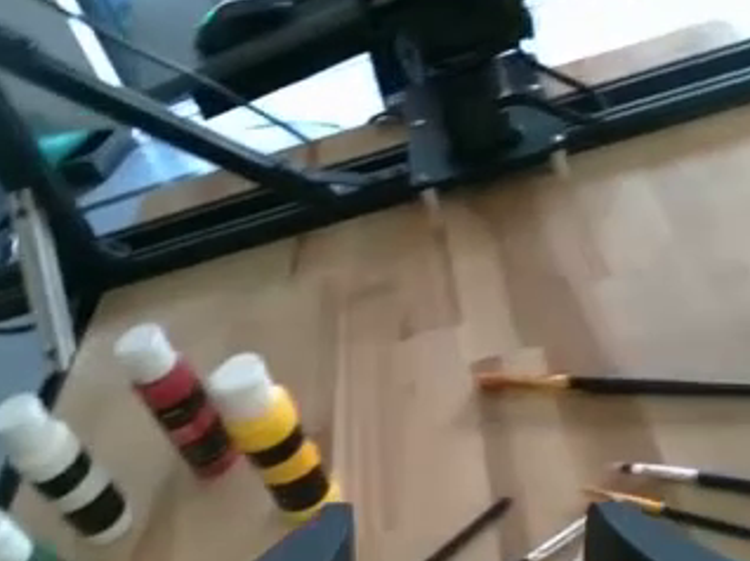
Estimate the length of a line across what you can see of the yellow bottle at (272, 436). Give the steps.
True size ≈ 3.0 cm
Endpoints: (243, 451), (298, 423)
Size in the image = √((298 − 243)² + (451 − 423)²) = 62 px
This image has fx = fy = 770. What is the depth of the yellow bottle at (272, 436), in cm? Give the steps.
Distance = focal length × true size ÷ size in the image = 770 × 3.0 ÷ 62 = 37.3 cm
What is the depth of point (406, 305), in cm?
53.3
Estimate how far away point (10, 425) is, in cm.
38.8
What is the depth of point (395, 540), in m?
0.391
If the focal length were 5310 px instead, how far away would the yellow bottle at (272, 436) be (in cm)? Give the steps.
Distance = focal length × true size ÷ size in the image = 5310 × 3.0 ÷ 62 = 256.9 cm
